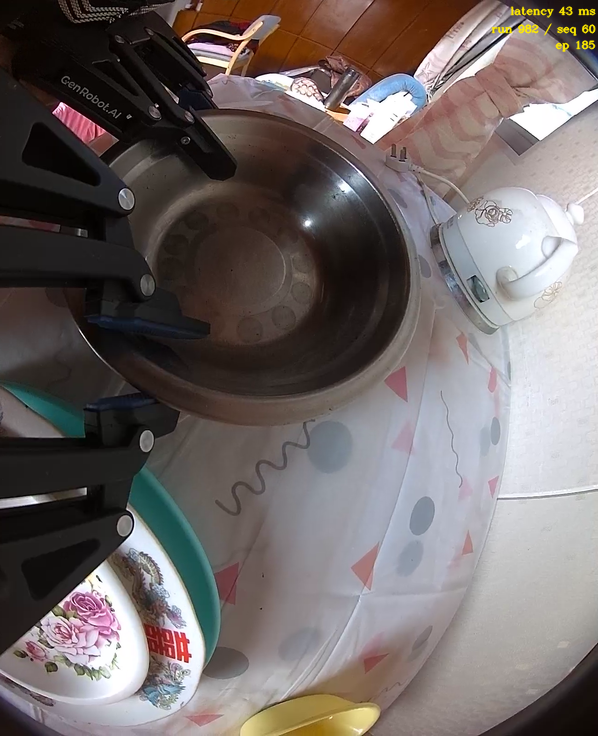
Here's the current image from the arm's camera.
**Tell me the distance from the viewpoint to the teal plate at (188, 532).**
4.1 inches.

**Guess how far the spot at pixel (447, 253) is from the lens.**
10.1 inches.

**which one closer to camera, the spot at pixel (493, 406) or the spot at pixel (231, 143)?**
The spot at pixel (231, 143).

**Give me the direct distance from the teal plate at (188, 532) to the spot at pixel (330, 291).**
5.8 inches.

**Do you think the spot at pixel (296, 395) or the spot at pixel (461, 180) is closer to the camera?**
The spot at pixel (296, 395).

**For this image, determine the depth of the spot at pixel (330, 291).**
6.3 inches.

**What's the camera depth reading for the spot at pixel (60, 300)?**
4.6 inches.

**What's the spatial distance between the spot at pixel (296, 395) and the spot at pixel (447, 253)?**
10.9 inches.

